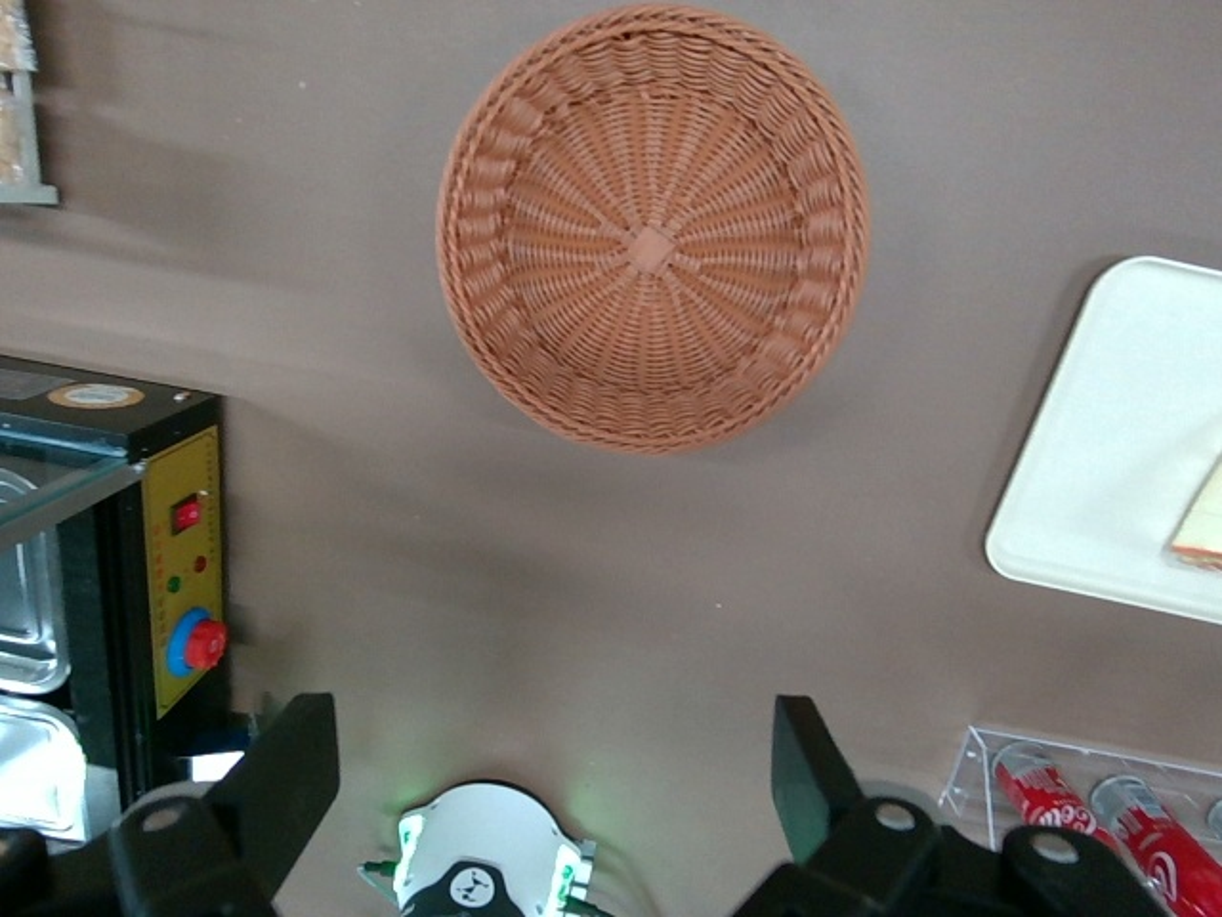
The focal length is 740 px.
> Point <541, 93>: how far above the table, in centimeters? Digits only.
2.9
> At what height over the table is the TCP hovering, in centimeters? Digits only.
44.1
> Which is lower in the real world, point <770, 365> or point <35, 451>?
point <770, 365>
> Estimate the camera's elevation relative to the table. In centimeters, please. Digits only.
57.6
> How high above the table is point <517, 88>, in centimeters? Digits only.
4.1
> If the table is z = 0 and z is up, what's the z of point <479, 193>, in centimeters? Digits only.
2.5
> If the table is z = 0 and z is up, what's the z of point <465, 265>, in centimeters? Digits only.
3.7
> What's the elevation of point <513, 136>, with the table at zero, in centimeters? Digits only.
2.1
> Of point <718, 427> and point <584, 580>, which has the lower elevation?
point <584, 580>
